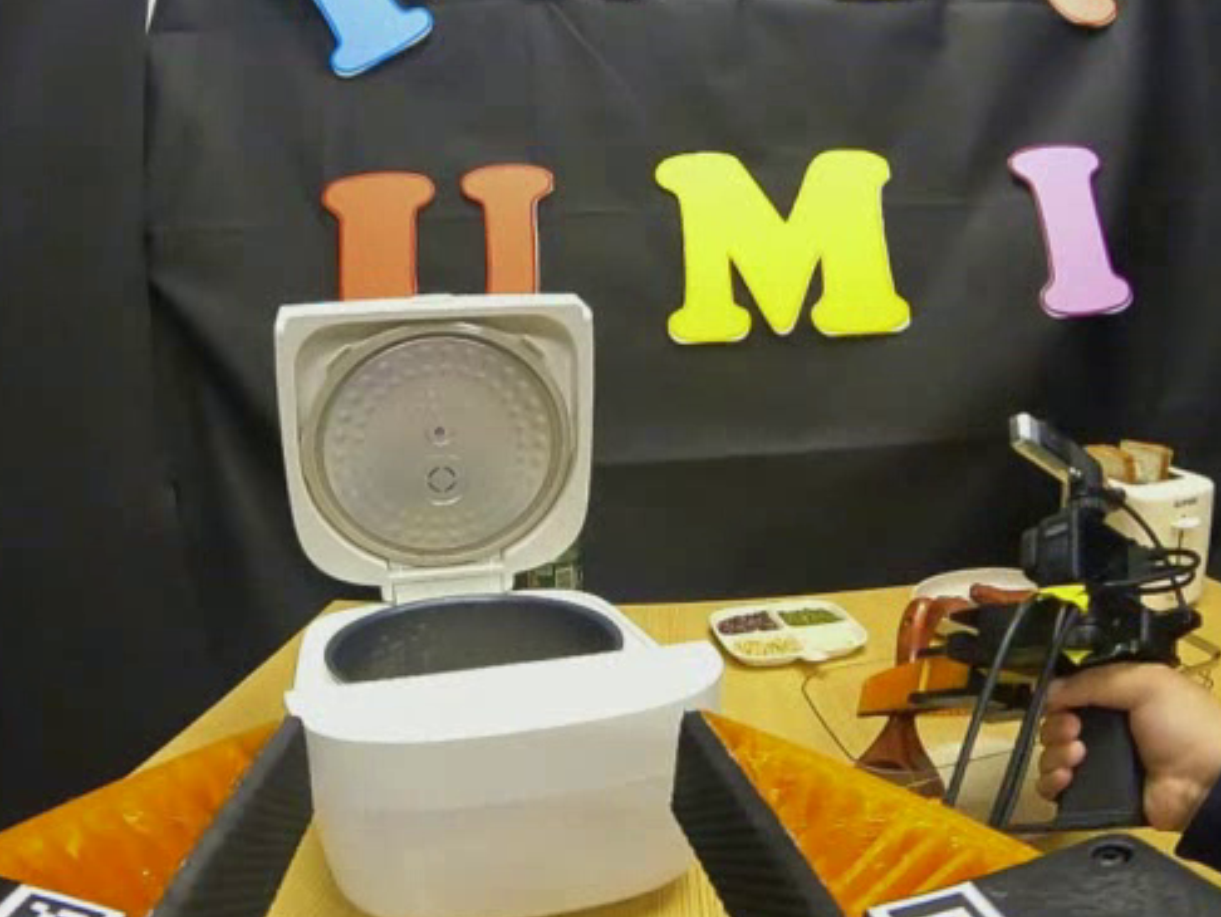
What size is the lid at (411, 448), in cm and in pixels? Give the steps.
Real size ~ 21.6 cm
Edge pixels: (284, 458), (587, 435)
Size in the image = sqrt((587 - 284)**2 + (458 - 435)**2) = 304 px
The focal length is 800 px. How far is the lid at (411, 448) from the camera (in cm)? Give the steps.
Distance from the camera = focal length * real size / size in the image = 800 * 21.6 / 304 = 56.8 cm
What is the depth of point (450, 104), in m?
1.017
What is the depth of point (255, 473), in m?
1.044
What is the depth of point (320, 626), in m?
0.510
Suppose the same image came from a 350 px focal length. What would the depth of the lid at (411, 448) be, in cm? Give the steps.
Distance from the camera = focal length * real size / size in the image = 350 * 21.6 / 304 = 24.9 cm
